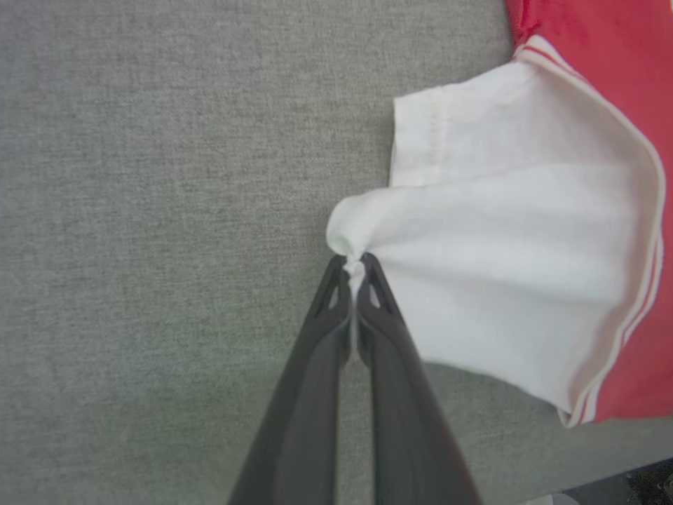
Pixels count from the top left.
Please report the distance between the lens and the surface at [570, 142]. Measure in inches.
5.3
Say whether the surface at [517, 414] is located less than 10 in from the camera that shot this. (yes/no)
yes
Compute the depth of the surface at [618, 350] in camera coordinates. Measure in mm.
139
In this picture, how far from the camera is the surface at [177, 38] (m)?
0.116
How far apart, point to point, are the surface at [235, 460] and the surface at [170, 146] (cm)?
11.6
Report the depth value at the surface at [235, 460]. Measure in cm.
12.7
